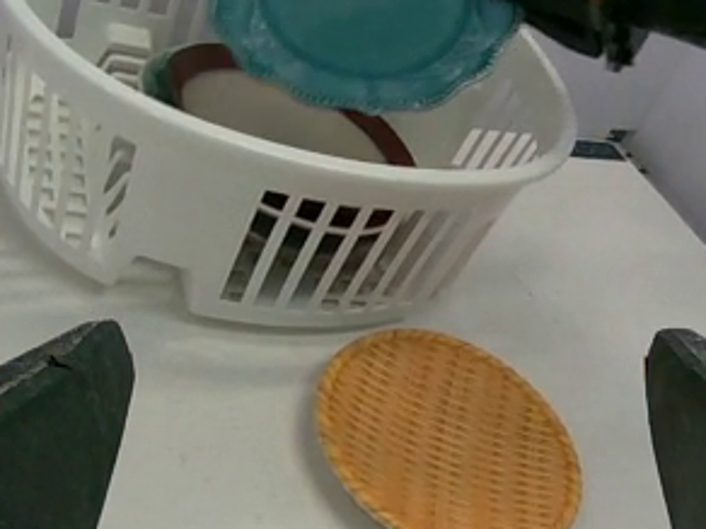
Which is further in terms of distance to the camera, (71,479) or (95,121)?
(95,121)

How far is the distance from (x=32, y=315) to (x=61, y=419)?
47.4 cm

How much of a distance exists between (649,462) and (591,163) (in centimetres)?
41.9

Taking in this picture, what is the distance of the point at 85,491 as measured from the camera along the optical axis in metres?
0.136

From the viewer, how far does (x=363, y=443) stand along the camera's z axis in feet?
1.881

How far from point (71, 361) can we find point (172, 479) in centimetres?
41.1

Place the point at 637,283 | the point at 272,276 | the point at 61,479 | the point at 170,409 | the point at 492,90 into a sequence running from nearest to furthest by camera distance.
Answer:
the point at 61,479 → the point at 170,409 → the point at 272,276 → the point at 492,90 → the point at 637,283

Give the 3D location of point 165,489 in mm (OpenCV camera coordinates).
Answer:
(-99, 120, 518)

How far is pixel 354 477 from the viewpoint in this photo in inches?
21.34

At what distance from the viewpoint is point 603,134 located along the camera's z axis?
110.6 cm

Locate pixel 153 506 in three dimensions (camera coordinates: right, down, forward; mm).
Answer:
(-104, 126, 507)

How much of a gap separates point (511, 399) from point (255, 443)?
7.26 inches

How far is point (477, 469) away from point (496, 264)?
239mm

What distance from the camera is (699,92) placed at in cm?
103.9

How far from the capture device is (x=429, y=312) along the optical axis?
709mm

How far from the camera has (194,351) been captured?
600 mm

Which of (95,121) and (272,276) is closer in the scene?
(95,121)

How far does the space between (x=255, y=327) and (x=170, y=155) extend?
0.159 m

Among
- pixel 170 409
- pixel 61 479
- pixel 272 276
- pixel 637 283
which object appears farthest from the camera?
pixel 637 283

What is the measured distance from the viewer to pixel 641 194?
985mm

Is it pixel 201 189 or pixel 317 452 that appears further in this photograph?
pixel 317 452

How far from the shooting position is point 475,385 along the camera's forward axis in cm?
64.5

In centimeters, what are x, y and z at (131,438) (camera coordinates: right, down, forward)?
(-12.1, 9.6, 53.5)
